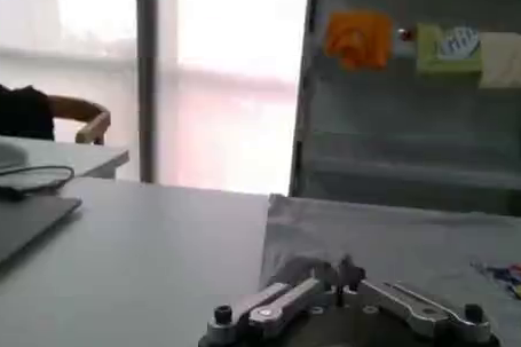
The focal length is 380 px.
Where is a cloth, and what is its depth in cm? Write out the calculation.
Pixel: (360, 32)
Opposite edges: (325, 40), (392, 40)
Apparent size = 392 - 325 = 67 px
Actual size ≈ 18.8 cm
Depth = focal length × actual size / apparent size = 380 × 18.8 / 67 = 106.6 cm
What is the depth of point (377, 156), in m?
1.246
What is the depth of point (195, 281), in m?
0.365
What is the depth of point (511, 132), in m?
1.534
